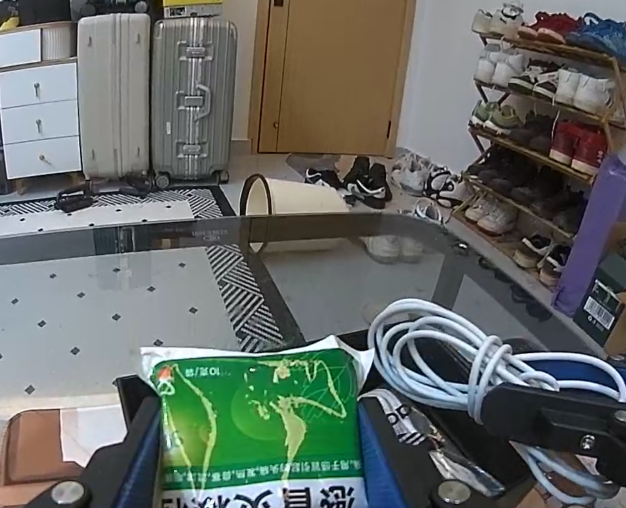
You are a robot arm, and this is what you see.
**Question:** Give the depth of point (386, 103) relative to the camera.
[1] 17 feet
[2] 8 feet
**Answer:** 2

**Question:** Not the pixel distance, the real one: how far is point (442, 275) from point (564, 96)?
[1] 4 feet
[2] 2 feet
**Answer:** 1

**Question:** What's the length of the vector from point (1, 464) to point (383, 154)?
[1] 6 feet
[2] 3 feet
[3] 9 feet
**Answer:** 3

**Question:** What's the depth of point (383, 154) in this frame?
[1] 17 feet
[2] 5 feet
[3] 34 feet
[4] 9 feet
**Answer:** 4

